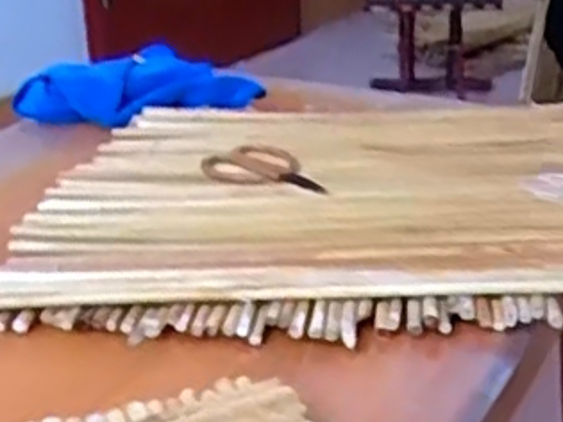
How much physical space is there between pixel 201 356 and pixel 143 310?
0.05 m

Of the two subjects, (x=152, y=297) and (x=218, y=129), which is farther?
(x=218, y=129)

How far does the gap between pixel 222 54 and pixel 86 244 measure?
6.112 feet

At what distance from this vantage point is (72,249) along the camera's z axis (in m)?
0.73

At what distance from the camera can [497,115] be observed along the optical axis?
890 millimetres

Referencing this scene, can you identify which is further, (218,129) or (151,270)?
(218,129)

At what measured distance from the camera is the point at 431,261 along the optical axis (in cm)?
68.2

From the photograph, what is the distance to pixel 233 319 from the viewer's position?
0.65 m

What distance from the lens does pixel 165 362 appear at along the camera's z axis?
2.125ft

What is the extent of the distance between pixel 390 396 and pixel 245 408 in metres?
0.10

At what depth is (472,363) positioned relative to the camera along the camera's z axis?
0.62 m

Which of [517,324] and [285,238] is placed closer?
[517,324]

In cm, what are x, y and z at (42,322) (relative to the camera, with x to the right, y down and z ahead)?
(-14.8, 6.9, 66.8)

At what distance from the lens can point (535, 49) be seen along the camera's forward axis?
5.888ft

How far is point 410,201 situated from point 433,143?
4.25 inches

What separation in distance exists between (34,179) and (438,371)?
0.38 meters

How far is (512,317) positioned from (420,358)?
0.212 ft

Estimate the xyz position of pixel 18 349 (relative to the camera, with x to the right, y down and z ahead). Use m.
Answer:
(-0.161, 0.085, 0.662)

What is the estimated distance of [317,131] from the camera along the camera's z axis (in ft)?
2.95

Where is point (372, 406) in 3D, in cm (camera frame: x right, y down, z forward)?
(5.1, 10.8, 57.2)

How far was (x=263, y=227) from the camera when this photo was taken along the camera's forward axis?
740 mm

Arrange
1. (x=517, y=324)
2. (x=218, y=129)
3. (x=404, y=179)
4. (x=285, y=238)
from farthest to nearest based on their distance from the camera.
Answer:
(x=218, y=129) → (x=404, y=179) → (x=285, y=238) → (x=517, y=324)

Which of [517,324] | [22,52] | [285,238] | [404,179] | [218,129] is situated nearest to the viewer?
[517,324]
